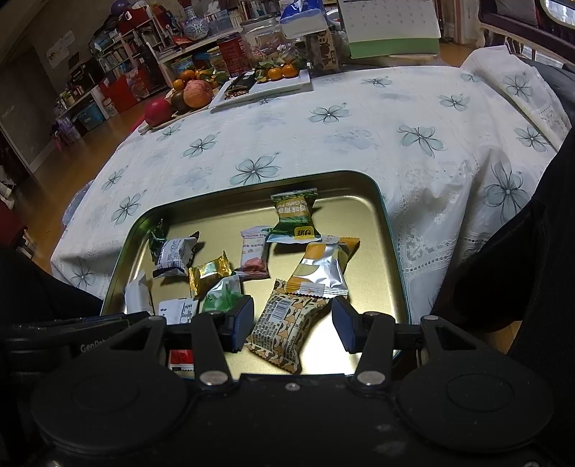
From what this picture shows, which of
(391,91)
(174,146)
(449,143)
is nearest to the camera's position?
(449,143)

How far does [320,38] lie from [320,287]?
1.931ft

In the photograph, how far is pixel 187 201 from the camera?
0.32 m

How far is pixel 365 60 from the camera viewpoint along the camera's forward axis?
57.2cm

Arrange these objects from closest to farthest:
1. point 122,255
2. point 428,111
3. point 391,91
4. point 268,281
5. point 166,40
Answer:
1. point 268,281
2. point 122,255
3. point 428,111
4. point 391,91
5. point 166,40

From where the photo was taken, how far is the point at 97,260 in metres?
0.38

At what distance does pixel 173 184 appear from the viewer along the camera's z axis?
423 mm

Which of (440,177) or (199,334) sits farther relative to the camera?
(440,177)

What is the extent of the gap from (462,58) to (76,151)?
155.96 inches

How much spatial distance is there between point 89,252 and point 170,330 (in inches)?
17.19

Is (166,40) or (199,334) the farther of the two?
(166,40)

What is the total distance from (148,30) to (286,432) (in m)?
3.40

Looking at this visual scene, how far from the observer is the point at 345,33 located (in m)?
0.52

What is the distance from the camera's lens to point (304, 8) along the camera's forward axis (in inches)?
17.17

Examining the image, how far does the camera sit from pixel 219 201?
1.047ft

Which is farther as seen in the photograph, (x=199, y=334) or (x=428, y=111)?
(x=428, y=111)

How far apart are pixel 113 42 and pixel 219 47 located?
9.344 feet

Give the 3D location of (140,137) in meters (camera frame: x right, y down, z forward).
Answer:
(-0.439, -0.282, 0.638)

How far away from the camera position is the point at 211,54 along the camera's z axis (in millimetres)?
727

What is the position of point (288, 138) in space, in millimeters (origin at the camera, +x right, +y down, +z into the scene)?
(-10, -160, 420)

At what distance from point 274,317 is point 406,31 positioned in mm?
715

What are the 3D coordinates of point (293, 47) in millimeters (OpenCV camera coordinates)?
(-4, -507, 591)

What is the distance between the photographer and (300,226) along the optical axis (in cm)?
26.7
